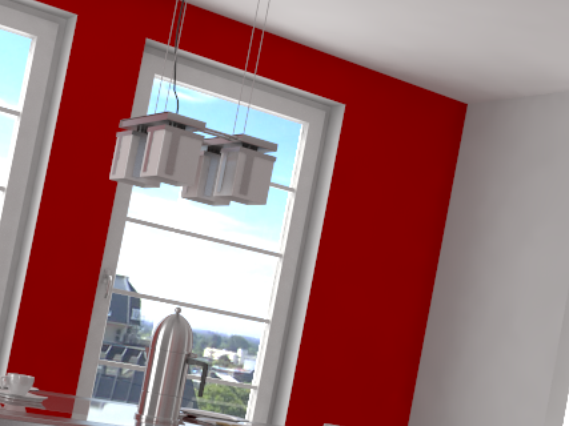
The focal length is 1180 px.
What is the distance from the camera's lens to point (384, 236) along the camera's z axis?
5624 mm

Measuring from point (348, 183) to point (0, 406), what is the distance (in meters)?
3.18

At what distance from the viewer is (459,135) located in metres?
5.85

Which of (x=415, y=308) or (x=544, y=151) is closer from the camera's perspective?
(x=544, y=151)

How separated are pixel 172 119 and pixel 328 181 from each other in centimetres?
270

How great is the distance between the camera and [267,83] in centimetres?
541

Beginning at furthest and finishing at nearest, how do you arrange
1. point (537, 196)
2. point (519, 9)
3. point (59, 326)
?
1. point (537, 196)
2. point (59, 326)
3. point (519, 9)

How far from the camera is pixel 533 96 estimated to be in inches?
214

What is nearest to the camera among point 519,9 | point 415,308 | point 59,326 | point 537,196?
point 519,9

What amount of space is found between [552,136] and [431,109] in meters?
0.71

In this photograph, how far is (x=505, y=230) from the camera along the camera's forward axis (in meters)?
5.39

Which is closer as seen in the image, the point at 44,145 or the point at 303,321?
the point at 44,145

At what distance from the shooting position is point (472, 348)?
540 centimetres

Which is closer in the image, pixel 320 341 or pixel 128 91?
pixel 128 91

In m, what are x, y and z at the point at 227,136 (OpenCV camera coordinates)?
(-0.14, -0.18, 2.94)

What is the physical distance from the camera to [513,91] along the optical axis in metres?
5.45

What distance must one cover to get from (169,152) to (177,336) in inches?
17.8

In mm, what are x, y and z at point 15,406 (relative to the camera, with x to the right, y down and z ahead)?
(-583, 422, 2591)

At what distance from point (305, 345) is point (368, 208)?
0.72 meters

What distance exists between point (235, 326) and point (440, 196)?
4.03ft

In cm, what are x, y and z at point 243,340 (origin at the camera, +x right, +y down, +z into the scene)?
(-19, 58, 539)

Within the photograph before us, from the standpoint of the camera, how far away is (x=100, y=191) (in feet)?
16.2

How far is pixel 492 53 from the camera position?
4.93 meters
